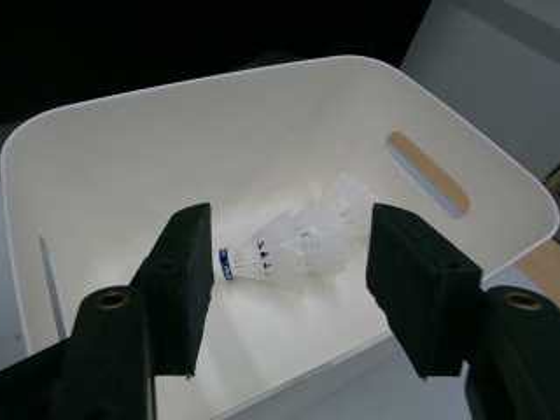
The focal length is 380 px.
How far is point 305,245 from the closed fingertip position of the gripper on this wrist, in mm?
177

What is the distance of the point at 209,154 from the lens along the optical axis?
0.916 ft

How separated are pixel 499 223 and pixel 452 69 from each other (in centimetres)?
135.8

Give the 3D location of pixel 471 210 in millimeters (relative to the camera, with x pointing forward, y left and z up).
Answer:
(261, -127, -1)

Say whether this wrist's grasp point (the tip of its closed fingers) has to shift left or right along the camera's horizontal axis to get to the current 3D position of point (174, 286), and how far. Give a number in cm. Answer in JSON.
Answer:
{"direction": "left", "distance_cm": 2.2}

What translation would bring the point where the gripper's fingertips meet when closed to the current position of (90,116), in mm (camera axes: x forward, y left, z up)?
(95, 109, 59)

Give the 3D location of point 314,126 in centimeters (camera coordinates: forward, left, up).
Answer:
(31.3, -2.7, 6.8)

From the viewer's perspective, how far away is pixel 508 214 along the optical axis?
0.234 meters

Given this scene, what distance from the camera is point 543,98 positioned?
3.979ft

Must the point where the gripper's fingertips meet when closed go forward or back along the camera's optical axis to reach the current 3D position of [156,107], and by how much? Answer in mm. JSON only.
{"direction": "forward", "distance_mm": 116}

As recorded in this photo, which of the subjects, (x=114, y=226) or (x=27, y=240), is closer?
(x=27, y=240)

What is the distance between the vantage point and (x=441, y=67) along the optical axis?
1.430m

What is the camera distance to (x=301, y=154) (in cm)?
33.0

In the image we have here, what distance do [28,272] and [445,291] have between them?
15.5cm

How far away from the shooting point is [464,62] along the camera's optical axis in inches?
53.35

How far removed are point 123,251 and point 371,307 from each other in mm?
203

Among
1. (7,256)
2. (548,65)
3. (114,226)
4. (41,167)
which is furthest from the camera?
(548,65)

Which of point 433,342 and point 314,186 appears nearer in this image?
point 433,342

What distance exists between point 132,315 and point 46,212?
181mm

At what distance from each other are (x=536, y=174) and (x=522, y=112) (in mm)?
212

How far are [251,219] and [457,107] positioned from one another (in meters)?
1.347

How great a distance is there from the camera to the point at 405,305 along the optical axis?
0.084 meters

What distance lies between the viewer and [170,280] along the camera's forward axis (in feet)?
0.234

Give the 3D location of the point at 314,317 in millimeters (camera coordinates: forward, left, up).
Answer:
(299, -26, -84)

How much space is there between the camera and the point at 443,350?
0.075m

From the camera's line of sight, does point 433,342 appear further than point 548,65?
No

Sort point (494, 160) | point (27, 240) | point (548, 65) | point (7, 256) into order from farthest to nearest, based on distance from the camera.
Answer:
point (548, 65) > point (7, 256) > point (494, 160) > point (27, 240)
